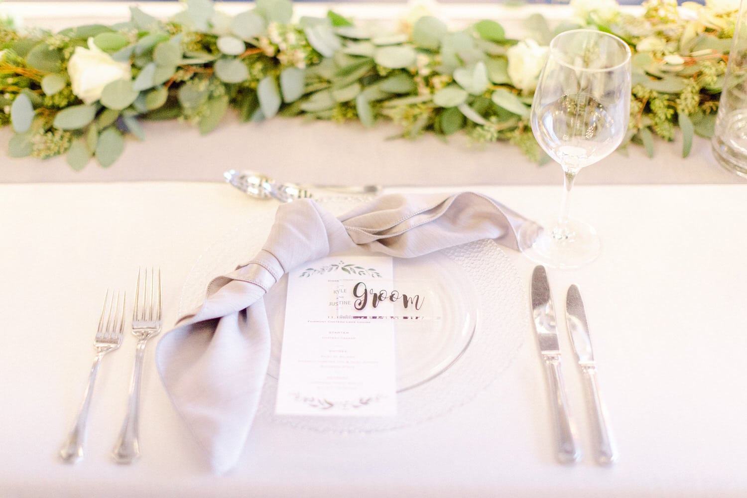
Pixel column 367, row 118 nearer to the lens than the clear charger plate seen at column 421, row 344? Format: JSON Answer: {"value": false}
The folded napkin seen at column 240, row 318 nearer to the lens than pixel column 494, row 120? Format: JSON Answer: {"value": true}
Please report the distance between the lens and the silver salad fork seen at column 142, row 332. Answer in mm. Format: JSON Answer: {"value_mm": 829}
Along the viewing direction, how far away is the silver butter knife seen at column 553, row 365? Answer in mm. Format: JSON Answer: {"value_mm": 795}
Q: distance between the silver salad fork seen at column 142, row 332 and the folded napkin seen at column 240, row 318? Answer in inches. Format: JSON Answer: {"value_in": 3.8}
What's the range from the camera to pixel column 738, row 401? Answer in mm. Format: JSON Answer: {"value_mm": 778}
